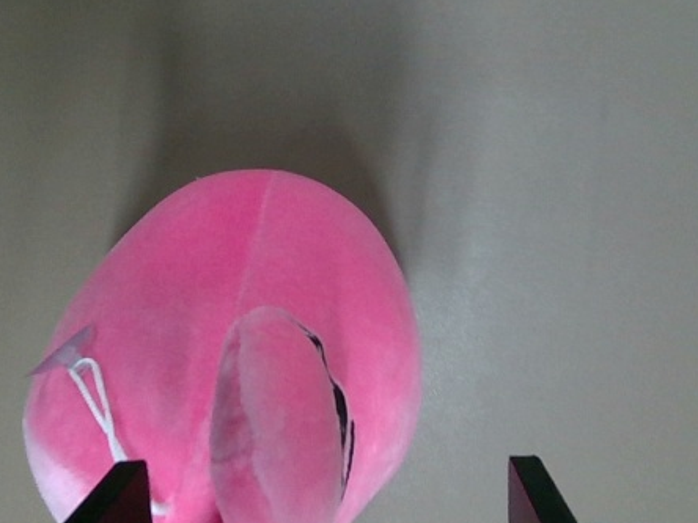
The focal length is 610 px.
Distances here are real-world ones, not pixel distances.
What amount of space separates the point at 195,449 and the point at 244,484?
0.044 meters

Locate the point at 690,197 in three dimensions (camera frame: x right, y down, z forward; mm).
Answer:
(175, -33, 304)

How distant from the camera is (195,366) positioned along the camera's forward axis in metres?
0.182

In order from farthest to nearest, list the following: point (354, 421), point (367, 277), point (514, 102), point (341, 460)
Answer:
point (514, 102), point (367, 277), point (354, 421), point (341, 460)

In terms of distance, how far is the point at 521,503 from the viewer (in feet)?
0.439

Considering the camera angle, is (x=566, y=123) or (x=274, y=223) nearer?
(x=274, y=223)

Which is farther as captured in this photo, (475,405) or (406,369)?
(475,405)

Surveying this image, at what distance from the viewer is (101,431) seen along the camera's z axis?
186 millimetres

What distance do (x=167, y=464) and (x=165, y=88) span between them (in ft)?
0.659

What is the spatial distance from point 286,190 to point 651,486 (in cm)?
25.4

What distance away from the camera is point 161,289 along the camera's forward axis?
200mm

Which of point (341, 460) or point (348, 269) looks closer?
point (341, 460)

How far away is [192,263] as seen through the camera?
204 millimetres

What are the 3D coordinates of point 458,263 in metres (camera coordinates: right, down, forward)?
(0.056, 0.001, 0.313)

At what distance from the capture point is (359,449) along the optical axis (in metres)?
0.205

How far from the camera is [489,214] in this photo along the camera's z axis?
0.309 meters

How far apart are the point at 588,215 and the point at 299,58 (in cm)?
16.7

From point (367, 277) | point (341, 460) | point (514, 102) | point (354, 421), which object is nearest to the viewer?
point (341, 460)

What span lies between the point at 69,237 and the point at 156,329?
0.157 meters

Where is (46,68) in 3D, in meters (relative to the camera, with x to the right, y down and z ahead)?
(-0.154, -0.098, 0.310)

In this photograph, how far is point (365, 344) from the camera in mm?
208

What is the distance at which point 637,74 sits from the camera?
11.71 inches

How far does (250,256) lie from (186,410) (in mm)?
53
